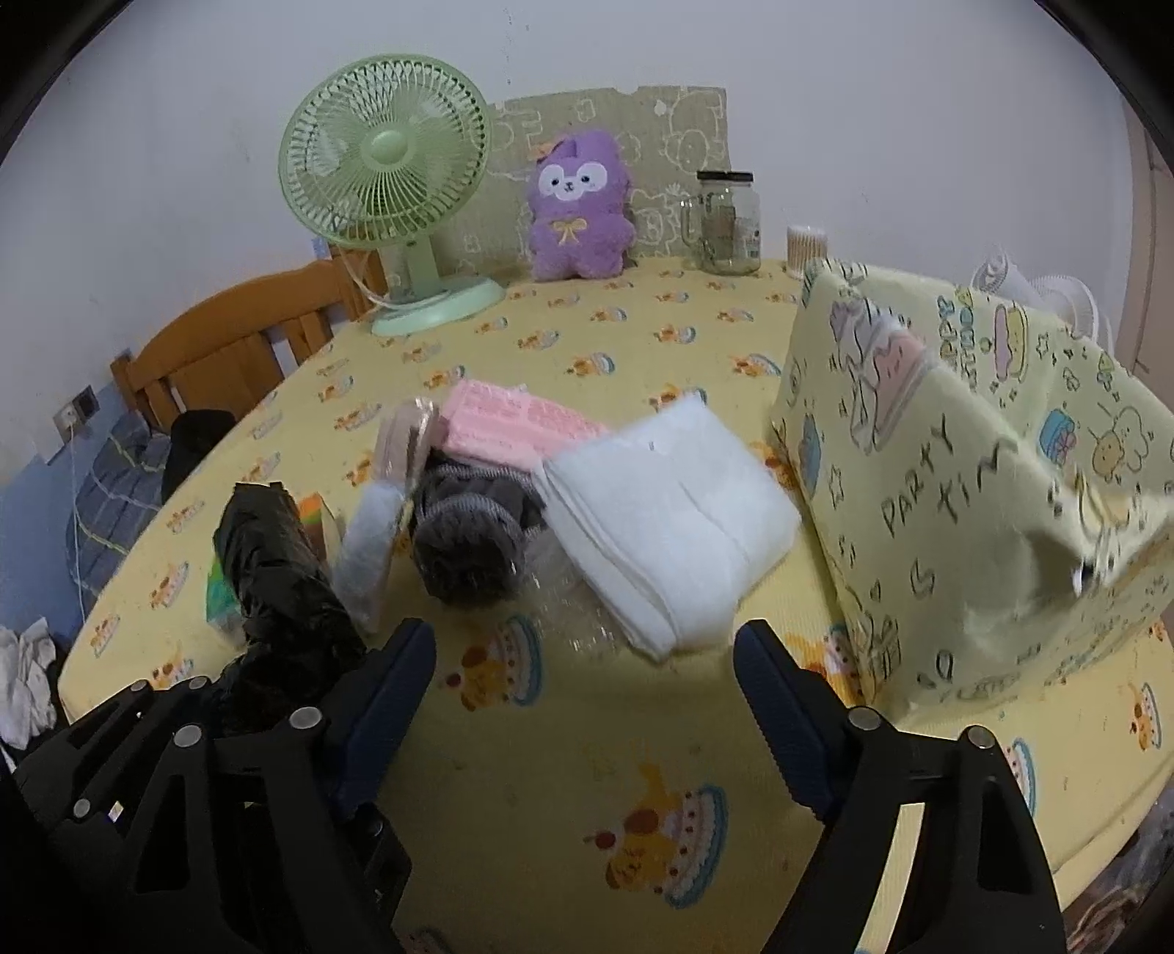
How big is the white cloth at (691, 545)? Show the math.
Actual size ≈ 6.7 cm
Edge pixels: (612, 434), (736, 607)
Size in pixels = √((736 - 612)² + (607 - 434)²) = 213 px
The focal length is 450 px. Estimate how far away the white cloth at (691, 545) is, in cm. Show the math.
Depth = focal length · actual size / size in pixels = 450 · 6.7 / 213 = 14.2 cm
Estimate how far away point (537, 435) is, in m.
0.190
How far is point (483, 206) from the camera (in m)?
0.554
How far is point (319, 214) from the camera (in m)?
0.310
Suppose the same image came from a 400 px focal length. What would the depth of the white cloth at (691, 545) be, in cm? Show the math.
Depth = focal length · actual size / size in pixels = 400 · 6.7 / 213 = 12.6 cm
